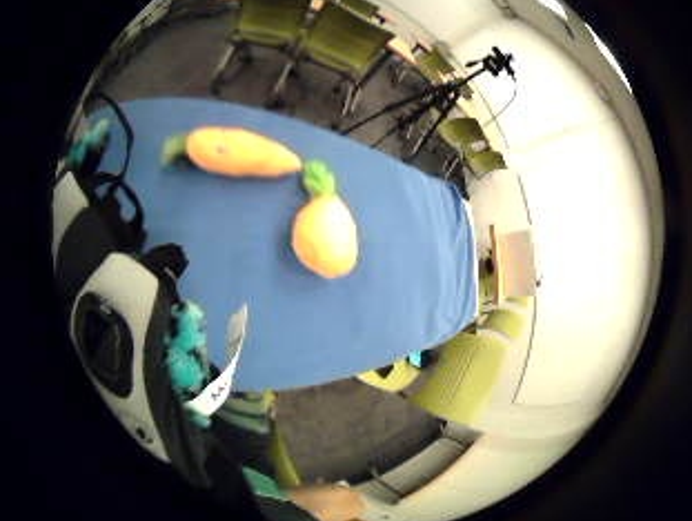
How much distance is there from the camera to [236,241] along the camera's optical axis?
20.0 centimetres

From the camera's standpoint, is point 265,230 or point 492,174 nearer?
point 265,230

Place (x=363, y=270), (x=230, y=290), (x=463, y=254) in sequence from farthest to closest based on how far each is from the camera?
1. (x=463, y=254)
2. (x=363, y=270)
3. (x=230, y=290)

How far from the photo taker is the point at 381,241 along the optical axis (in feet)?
1.050

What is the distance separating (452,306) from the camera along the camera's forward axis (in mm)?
435

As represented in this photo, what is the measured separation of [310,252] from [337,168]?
0.609 feet

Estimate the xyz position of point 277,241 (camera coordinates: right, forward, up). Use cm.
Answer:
(-9.8, 22.7, 2.6)

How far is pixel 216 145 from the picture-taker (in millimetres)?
136

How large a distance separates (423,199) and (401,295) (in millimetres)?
265

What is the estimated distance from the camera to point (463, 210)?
500mm

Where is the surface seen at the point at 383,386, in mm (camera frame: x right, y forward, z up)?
(186, 734, -657)

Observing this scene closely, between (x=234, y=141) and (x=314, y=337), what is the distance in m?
0.290

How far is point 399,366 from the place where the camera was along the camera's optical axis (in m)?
0.773

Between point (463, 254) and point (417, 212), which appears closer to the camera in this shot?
point (417, 212)

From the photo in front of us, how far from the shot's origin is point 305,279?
9.62 inches

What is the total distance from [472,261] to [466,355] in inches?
22.08

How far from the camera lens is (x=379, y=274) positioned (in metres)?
0.311

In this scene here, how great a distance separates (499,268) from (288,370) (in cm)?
116.7

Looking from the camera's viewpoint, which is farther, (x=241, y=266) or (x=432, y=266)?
(x=432, y=266)

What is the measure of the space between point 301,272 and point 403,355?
28.6 centimetres

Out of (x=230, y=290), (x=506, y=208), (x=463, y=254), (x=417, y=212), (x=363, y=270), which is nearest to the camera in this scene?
(x=230, y=290)

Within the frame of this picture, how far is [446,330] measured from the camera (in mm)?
413

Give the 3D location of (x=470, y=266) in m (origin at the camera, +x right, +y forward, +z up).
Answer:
(0.437, 0.500, -0.025)
